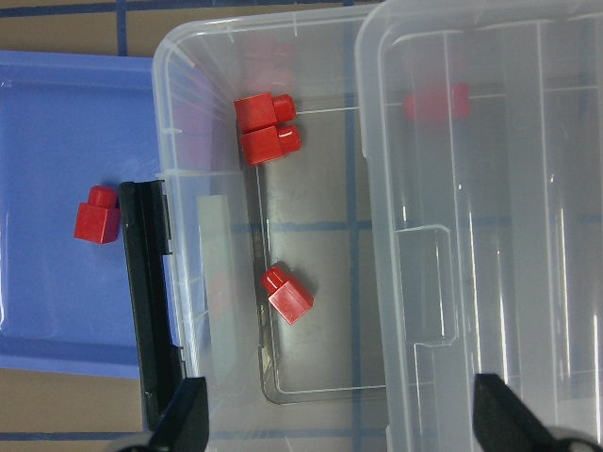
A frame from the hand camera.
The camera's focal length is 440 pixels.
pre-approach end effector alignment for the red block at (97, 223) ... left 0.22 meters, up 0.03 meters
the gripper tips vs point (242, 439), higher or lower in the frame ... higher
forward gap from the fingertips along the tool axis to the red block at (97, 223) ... 0.29 meters
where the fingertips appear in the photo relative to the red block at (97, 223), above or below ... below
